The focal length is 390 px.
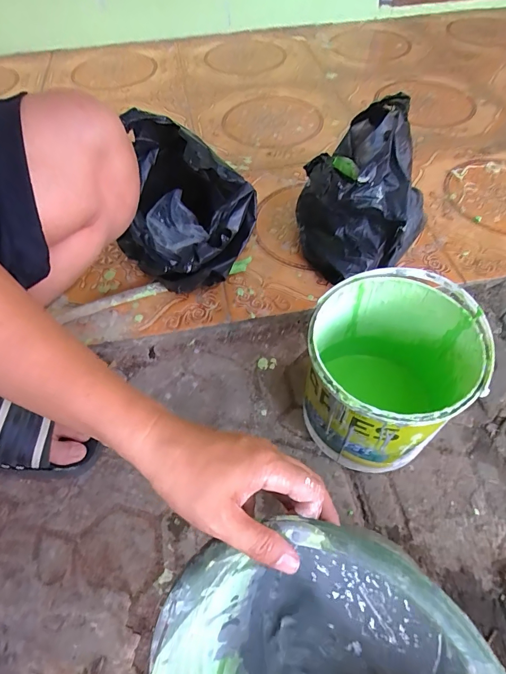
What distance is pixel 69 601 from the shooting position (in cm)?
43.9

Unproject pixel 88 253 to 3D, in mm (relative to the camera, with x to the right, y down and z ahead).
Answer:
(-167, -85, 394)

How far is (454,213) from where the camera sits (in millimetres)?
733

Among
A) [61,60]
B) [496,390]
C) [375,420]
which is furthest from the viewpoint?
[61,60]

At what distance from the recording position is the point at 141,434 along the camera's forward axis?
0.848 feet

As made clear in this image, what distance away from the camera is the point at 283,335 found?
63.8cm

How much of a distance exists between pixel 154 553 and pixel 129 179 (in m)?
0.427

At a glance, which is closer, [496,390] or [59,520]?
[59,520]

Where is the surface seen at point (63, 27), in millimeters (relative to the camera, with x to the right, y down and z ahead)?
(-682, -1114, 1395)

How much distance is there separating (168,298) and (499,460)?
539 mm

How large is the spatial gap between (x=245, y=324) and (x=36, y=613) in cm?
45.6

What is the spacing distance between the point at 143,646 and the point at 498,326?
2.127ft

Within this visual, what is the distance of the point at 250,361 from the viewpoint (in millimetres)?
611

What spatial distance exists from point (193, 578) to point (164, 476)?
101mm

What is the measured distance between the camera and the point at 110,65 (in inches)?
46.71

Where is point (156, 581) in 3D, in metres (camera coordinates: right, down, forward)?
(-0.112, 0.282, 0.448)

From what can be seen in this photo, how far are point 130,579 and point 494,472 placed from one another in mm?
469

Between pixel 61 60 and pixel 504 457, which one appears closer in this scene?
pixel 504 457

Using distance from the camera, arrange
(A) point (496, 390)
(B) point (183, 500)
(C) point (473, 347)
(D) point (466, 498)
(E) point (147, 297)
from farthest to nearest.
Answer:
(E) point (147, 297) → (A) point (496, 390) → (D) point (466, 498) → (C) point (473, 347) → (B) point (183, 500)

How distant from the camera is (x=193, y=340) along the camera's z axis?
624mm

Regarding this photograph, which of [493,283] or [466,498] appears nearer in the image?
[466,498]

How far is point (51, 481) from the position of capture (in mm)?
524

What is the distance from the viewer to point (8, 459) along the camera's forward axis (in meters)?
0.489
